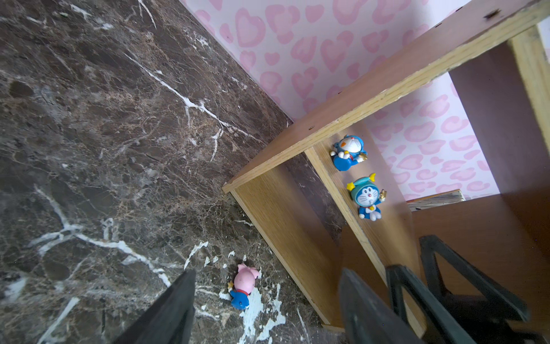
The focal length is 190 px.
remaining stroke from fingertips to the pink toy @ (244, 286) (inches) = 4.2
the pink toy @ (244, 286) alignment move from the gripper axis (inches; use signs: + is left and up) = +1.3, -6.4
